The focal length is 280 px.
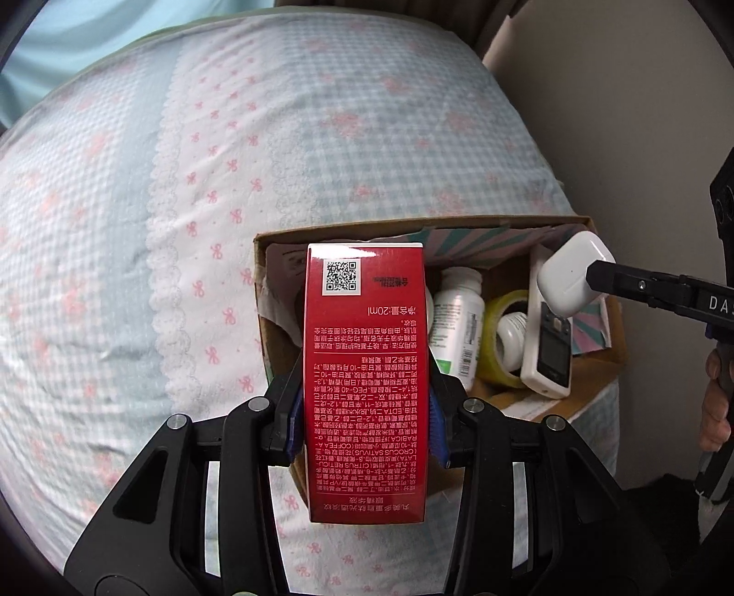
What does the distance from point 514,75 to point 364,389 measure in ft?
2.718

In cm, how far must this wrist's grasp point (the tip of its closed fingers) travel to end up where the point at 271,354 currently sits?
5.1

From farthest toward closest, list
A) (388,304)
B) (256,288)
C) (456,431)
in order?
(256,288), (388,304), (456,431)

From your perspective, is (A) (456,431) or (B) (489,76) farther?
(B) (489,76)

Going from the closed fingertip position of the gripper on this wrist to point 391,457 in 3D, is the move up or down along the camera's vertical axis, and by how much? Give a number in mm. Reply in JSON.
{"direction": "down", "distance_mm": 23}

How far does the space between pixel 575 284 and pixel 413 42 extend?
1.688 feet

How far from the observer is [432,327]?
23.1 centimetres

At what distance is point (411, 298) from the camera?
0.093 metres

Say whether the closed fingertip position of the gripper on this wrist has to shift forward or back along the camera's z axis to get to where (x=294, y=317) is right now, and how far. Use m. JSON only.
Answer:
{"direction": "forward", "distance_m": 0.083}

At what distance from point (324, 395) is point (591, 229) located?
30.0cm

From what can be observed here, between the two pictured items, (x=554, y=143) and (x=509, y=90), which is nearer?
(x=554, y=143)

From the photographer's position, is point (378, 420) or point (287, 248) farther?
point (287, 248)

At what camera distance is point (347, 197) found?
0.906 ft

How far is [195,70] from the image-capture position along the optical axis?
0.275 meters

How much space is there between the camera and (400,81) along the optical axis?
0.343 metres

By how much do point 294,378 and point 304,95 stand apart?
1.135 feet

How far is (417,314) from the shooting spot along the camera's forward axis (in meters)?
0.092

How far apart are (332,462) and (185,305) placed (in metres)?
0.211

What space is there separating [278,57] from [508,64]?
2.004ft

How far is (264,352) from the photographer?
0.446ft

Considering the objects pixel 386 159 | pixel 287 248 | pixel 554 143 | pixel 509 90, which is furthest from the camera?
pixel 509 90

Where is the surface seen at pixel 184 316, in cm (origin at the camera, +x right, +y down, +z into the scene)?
(-16.5, 3.2, 21.6)

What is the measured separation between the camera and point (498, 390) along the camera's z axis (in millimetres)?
253

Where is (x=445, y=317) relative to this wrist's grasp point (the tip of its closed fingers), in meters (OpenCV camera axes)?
(0.065, -0.005, 0.097)

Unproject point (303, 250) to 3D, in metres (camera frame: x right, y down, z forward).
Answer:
(-0.041, -0.020, 0.175)

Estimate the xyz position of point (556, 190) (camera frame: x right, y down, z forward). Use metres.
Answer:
(0.292, -0.140, 0.350)

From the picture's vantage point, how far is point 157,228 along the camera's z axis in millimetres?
226
